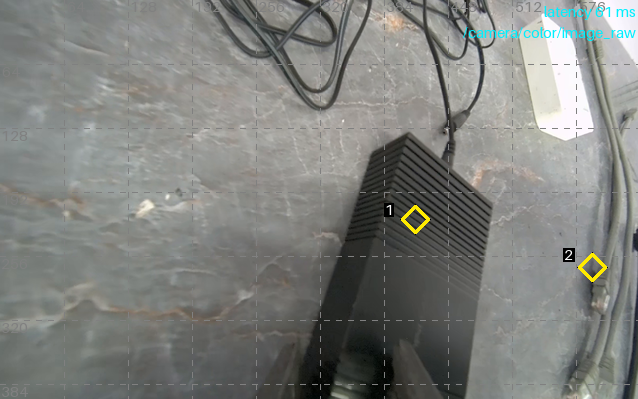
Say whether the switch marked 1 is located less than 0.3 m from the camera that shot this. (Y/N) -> Y.
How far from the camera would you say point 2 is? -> Its depth is about 0.241 m.
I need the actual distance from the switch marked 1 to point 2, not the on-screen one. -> Around 0.269 m.
